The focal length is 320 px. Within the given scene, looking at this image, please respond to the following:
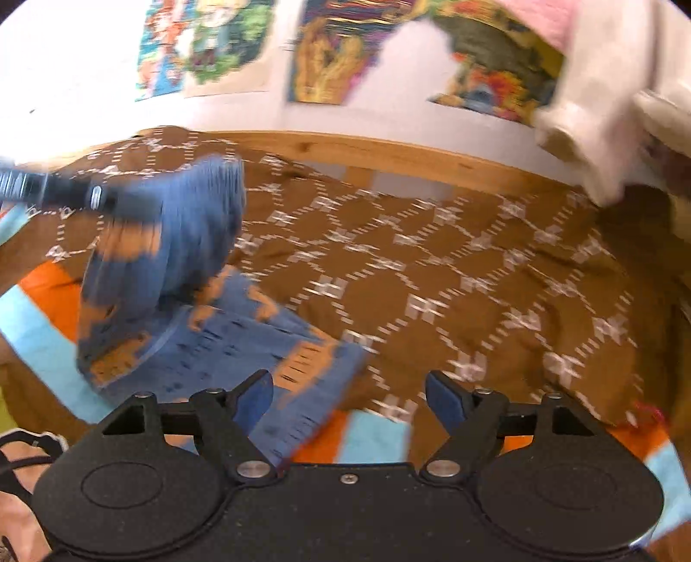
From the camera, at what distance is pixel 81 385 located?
21.9cm

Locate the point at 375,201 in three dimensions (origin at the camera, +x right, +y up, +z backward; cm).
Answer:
(4.1, 15.6, -50.5)

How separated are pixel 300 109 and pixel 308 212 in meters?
0.265

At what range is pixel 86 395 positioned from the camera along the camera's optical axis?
21.2 centimetres

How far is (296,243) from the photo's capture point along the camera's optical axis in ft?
1.405

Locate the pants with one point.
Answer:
(207, 341)

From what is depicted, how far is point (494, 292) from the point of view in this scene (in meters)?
0.308

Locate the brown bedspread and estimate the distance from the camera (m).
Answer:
[432, 268], 0.351 m

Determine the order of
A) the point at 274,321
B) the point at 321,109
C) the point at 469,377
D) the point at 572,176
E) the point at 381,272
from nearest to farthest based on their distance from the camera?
the point at 469,377, the point at 274,321, the point at 381,272, the point at 572,176, the point at 321,109

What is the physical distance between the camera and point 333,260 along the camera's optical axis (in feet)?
1.194

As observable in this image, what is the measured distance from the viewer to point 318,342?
28.1cm

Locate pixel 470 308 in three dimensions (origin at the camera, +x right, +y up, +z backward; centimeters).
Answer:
(11.6, -1.0, -29.5)

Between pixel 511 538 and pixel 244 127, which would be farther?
pixel 244 127

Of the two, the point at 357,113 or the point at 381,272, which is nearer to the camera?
the point at 381,272

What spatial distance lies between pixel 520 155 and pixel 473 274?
0.320 m

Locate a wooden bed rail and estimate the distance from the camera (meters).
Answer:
(388, 156), 0.505 meters

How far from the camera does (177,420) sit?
0.078m

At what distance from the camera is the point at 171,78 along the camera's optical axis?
604 mm

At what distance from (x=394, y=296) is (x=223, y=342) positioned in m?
0.167

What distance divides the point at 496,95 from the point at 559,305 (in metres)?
0.428
